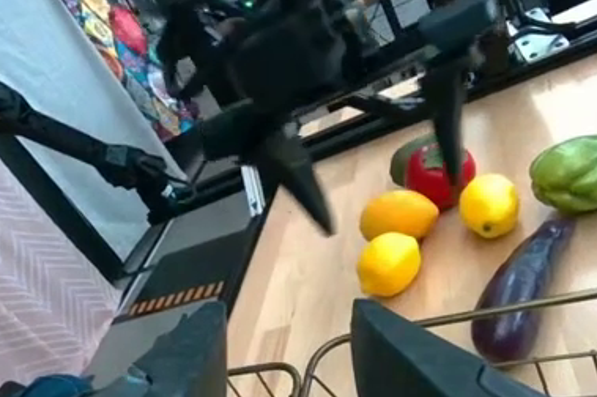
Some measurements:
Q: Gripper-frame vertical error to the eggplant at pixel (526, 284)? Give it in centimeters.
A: Down: 9.4 centimetres
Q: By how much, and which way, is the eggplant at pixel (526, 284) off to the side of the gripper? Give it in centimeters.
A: Right: 18.8 centimetres
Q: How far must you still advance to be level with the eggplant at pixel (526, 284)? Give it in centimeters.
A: About 22.2 centimetres
